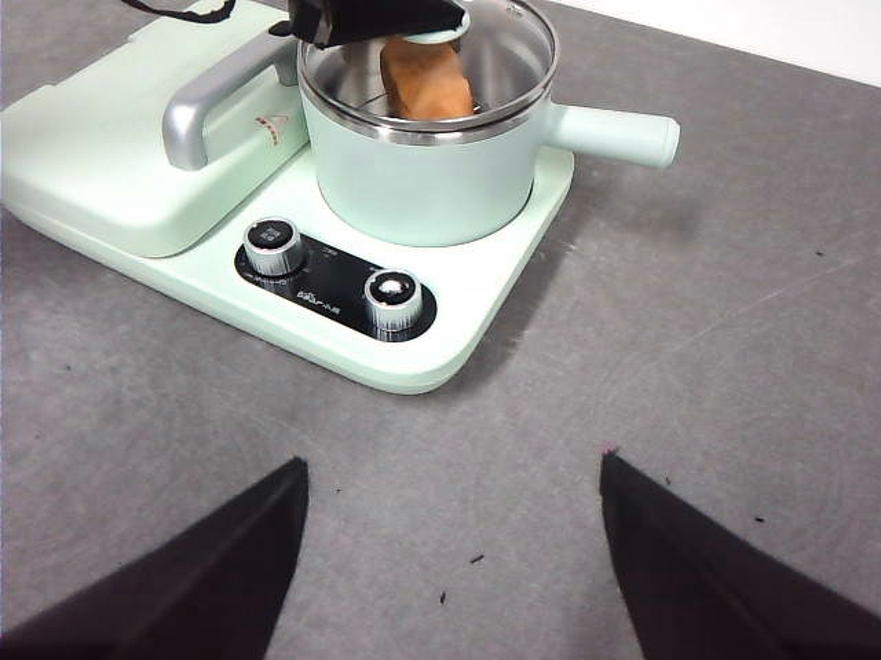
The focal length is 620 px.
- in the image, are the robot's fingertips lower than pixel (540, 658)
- No.
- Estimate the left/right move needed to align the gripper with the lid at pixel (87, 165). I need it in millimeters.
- The left/right displacement of the lid at pixel (87, 165) relative to the tool tip is 227 millimeters left.
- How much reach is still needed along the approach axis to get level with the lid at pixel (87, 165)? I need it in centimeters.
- Looking down the gripper's axis, the fingertips are behind the lid at pixel (87, 165) by 29.6 centimeters.
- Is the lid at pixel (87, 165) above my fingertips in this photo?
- Yes.
